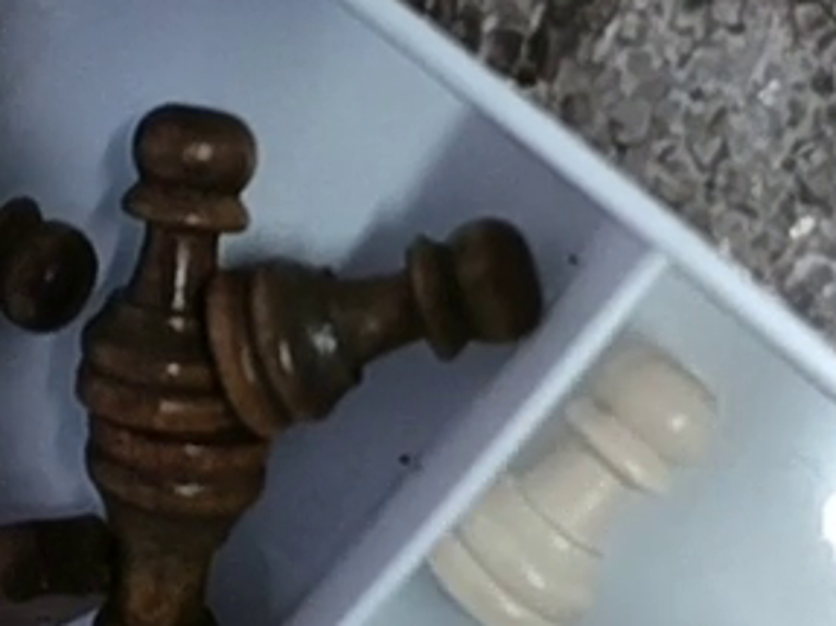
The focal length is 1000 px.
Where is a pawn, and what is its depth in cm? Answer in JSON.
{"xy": [522, 557], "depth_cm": 8.5}
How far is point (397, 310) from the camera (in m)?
0.08
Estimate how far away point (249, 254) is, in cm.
9.2
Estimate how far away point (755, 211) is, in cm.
9.3
